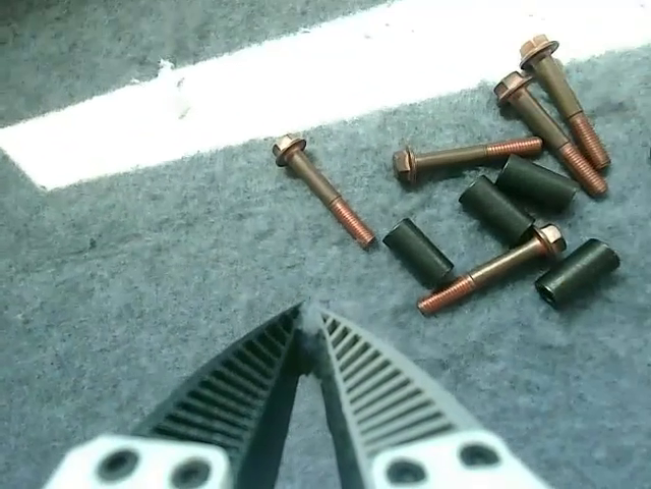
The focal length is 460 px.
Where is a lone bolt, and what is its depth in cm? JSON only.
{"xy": [323, 189], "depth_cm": 24.5}
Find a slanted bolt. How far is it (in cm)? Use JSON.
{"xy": [494, 270], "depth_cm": 22.4}
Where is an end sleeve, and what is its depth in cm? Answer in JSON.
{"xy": [576, 272], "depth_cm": 21.3}
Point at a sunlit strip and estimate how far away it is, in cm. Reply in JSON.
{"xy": [305, 91], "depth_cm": 26.7}
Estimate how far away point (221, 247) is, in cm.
25.9
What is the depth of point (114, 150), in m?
0.28
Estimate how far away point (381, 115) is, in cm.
25.7
